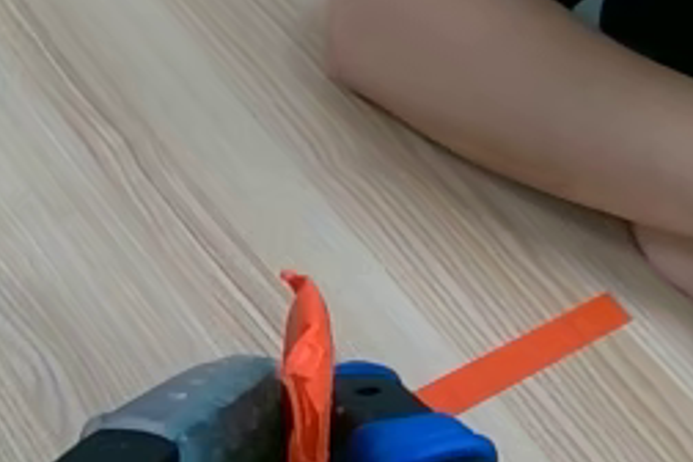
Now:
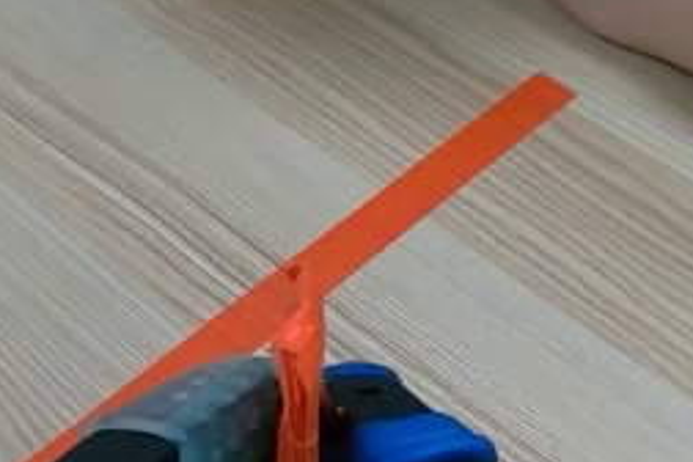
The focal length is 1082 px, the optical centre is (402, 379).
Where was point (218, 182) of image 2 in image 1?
[340, 328]
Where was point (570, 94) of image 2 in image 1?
[627, 318]
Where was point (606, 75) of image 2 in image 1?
[660, 310]
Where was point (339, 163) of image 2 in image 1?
[436, 334]
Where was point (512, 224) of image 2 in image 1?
[559, 418]
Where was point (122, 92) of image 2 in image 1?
[278, 230]
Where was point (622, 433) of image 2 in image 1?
out of view
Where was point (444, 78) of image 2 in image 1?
[532, 280]
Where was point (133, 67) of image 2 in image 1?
[290, 210]
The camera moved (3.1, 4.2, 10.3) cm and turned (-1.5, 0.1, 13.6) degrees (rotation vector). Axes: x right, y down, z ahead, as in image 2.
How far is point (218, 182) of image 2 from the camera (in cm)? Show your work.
Same point in image 1: (340, 328)
Lens distortion: small
Corrected for the turn = (340, 328) rotated by (1.5, -0.1, -13.6) degrees = (324, 316)
Shift in y = 316 − 182 = 134 px
Pixels from centre = 316 − 379 = -63 px
Depth = (focal length × move down − pixels from centre × move ahead) / shift = (1082 × 4.2 − (-63) × 10.3) / 134 = (4544.4 − (-648.9)) / 134 = 5193.3 / 134 = 38.8 cm
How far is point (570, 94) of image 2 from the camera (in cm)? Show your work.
Same point in image 1: (627, 318)
Lens distortion: small
Corrected for the turn = (627, 318) rotated by (1.5, -0.1, -13.6) degrees = (602, 239)
Shift in y = 239 − 94 = 145 px
Pixels from centre = 239 − 379 = -140 px
Depth = (focal length × move down − pixels from centre × move ahead) / shift = (1082 × 4.2 − (-140) × 10.3) / 145 = (4544.4 − (-1442)) / 145 = 5986.4 / 145 = 41.3 cm
